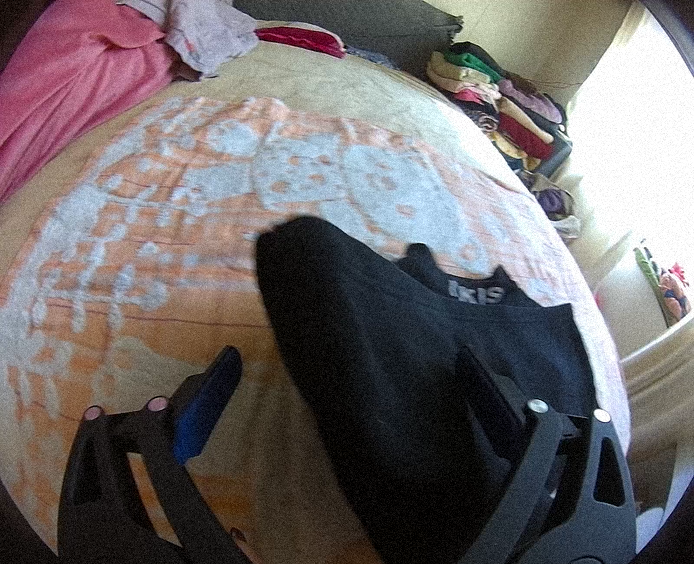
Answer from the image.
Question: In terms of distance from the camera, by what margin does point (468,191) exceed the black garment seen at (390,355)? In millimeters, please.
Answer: 312mm.

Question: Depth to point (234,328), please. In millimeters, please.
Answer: 156mm.

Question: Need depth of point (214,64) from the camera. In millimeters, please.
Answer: 389mm.

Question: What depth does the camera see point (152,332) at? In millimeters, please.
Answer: 131mm.

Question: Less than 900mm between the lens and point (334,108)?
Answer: Yes.

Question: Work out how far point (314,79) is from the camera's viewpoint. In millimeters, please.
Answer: 556mm.

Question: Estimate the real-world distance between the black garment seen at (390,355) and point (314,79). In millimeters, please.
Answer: 710mm.

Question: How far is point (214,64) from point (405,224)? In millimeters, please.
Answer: 546mm.

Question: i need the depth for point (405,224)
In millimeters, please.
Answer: 287mm.

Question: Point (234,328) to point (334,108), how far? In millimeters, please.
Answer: 467mm.

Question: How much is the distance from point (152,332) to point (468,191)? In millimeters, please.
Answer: 492mm.

